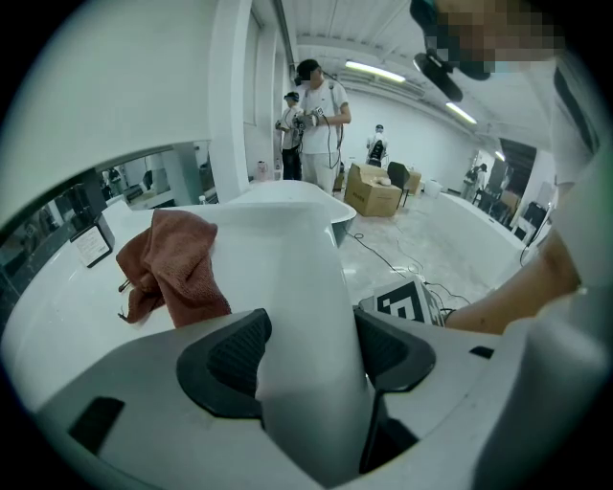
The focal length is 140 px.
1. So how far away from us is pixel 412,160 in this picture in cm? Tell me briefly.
Looking through the camera, pixel 412,160 is about 332.1 cm away.
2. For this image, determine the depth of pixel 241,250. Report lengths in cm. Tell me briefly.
The camera is separated from pixel 241,250 by 14.6 cm.
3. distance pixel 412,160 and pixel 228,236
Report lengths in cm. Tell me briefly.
The distance from pixel 412,160 to pixel 228,236 is 501.4 cm.
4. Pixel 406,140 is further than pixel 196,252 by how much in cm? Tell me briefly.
Relative to pixel 196,252, pixel 406,140 is further back by 292.8 cm.
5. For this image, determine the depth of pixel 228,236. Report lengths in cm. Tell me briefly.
Seen from the camera, pixel 228,236 lies at a depth of 15.6 cm.
